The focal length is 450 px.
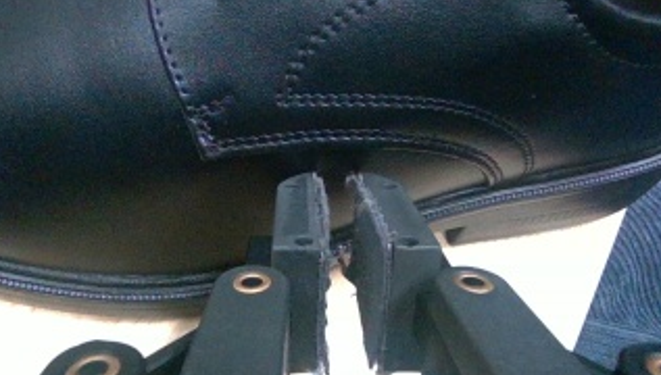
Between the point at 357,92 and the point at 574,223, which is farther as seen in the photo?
the point at 574,223

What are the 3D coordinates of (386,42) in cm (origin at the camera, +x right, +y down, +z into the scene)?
(1.3, -3.5, 11.1)

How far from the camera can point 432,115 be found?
0.12 meters

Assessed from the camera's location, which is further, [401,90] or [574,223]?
[574,223]

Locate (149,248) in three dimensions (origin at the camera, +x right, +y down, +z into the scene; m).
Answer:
(-0.055, 0.019, 0.133)

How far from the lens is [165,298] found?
133 mm

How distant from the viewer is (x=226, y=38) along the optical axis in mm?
111

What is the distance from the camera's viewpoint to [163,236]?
0.13 metres

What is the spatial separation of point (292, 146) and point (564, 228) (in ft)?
0.39

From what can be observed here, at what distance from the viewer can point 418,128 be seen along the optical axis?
12.3cm

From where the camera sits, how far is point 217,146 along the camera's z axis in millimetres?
117

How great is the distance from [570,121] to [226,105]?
96 millimetres

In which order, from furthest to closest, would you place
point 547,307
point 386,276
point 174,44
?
point 547,307
point 174,44
point 386,276

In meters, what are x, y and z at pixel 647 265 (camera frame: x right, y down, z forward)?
(0.134, 0.033, 0.202)

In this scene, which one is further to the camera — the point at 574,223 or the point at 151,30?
the point at 574,223

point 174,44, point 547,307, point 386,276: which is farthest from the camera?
point 547,307

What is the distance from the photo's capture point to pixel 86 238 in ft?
0.42

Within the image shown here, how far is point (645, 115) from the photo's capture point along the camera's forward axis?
0.456ft

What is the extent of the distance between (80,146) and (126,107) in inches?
0.71

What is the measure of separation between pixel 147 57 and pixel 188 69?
12mm

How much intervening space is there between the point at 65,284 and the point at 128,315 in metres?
0.02

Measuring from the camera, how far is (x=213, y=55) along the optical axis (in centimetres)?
11.1
